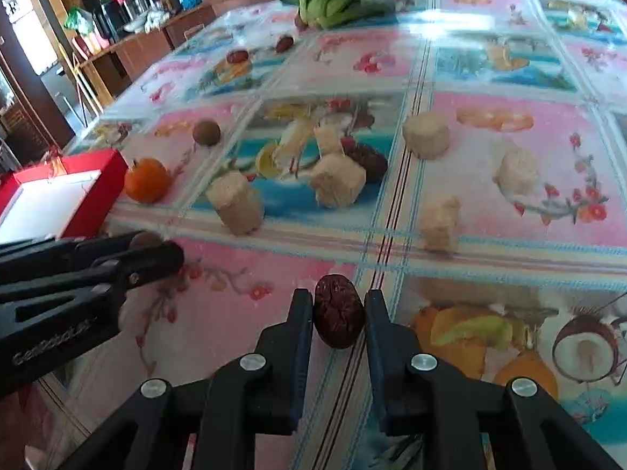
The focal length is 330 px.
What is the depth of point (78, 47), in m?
1.312
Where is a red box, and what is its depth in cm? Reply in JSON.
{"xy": [57, 199], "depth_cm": 25.8}
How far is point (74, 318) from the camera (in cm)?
7.8
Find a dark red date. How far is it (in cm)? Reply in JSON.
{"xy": [339, 318], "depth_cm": 11.5}
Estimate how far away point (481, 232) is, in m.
0.147
